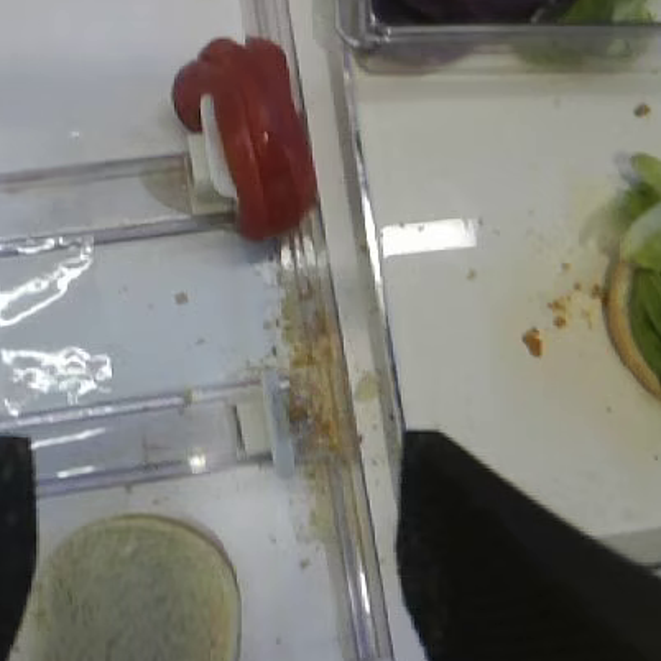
The lateral offset of the pale round slice from the gripper fingertips is 3.1 cm to the left.
The pale round slice lies ahead of the gripper tips, along the gripper axis, by 14.9 cm.
